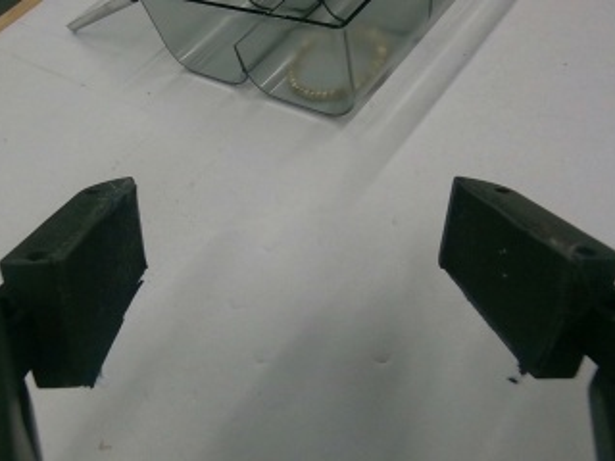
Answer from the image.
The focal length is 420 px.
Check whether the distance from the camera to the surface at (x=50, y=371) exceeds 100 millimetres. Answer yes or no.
No

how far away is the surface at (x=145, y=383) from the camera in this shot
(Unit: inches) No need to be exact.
Roughly 5 inches

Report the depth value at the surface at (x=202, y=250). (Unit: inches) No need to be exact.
Roughly 6 inches

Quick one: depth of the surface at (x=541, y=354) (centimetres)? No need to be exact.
Roughly 8 centimetres

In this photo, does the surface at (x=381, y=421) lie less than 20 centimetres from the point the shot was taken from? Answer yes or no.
Yes

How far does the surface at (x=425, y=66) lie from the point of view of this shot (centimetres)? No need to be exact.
Roughly 19 centimetres

